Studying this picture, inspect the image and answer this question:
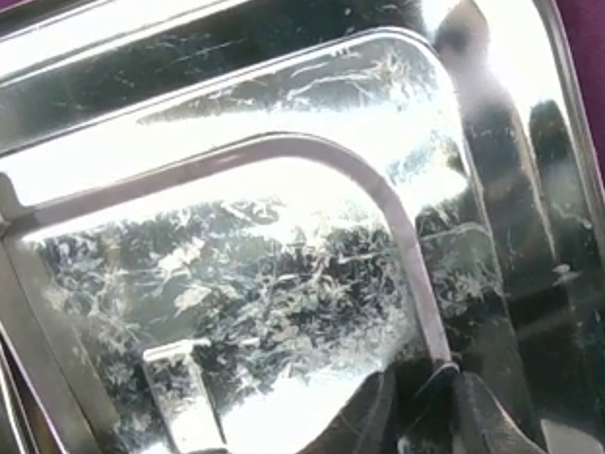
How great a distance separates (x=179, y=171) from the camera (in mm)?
153

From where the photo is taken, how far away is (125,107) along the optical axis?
0.508ft

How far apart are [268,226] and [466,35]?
50 millimetres

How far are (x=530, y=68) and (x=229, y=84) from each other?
5.5 cm

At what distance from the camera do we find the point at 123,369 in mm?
163

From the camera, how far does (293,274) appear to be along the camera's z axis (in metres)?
0.15

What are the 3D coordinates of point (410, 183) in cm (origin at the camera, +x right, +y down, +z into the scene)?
(2.0, -0.8, 13.9)

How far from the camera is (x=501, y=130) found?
5.21 inches

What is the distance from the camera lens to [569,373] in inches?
5.26

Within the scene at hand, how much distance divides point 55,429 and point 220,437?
0.04 m

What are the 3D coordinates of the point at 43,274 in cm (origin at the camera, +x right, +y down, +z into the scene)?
(-5.2, 1.0, 16.5)

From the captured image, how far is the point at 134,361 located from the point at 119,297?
14mm

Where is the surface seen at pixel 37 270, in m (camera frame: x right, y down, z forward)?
(-0.053, 0.009, 0.165)

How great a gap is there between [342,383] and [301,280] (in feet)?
0.07

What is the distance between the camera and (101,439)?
167 mm

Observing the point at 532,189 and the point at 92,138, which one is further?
the point at 92,138

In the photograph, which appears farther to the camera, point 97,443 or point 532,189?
point 97,443

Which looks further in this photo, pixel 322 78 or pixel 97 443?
pixel 97 443

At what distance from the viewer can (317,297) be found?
0.484 feet

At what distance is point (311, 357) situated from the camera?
5.90 inches
